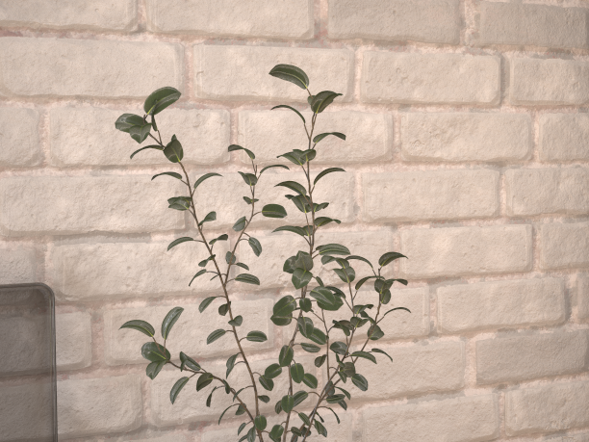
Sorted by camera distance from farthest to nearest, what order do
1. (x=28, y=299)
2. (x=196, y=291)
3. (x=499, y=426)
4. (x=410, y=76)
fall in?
1. (x=499, y=426)
2. (x=410, y=76)
3. (x=196, y=291)
4. (x=28, y=299)

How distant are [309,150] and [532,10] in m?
0.52

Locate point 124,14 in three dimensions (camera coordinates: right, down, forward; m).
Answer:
(-0.18, -0.22, 0.90)

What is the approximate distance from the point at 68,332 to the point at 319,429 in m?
0.29

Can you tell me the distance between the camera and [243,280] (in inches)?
31.7

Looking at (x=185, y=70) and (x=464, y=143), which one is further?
(x=464, y=143)

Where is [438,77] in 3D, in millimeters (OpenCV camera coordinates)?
(176, -176, 1030)

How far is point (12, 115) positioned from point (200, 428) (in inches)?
15.6

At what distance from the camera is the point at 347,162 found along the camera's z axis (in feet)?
3.29

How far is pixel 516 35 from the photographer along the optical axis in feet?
3.48

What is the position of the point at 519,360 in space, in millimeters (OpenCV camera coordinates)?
(290, 180, 1099)

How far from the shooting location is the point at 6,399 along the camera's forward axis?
2.90 feet

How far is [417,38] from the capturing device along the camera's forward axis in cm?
102

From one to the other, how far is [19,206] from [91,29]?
198 mm

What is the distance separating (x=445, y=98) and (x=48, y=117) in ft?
1.52

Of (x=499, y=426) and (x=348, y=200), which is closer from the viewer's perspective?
(x=348, y=200)

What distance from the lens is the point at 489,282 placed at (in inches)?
42.4

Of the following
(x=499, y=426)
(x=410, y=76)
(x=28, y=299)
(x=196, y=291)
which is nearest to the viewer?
(x=28, y=299)

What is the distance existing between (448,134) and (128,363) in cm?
46

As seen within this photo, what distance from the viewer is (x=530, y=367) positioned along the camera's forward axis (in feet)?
3.63

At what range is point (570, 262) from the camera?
111cm

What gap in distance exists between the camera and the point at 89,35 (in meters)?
0.90
